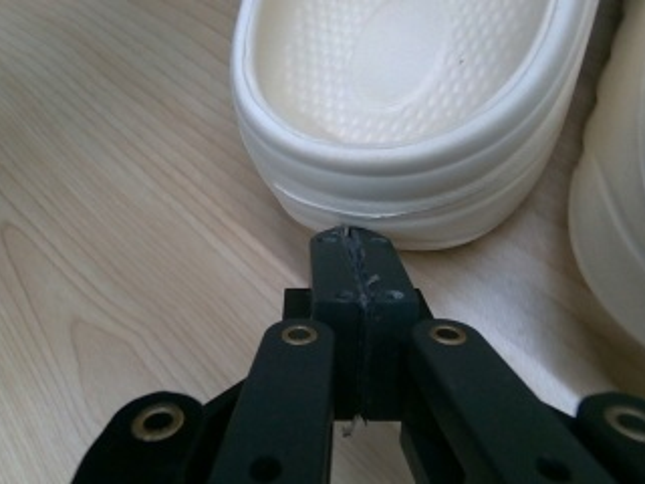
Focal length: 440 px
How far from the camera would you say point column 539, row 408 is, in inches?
2 in
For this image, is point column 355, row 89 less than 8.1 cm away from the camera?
No
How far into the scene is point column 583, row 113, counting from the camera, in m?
0.14 m
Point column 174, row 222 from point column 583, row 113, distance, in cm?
14 cm
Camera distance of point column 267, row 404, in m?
0.06 m
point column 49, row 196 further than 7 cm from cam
Yes
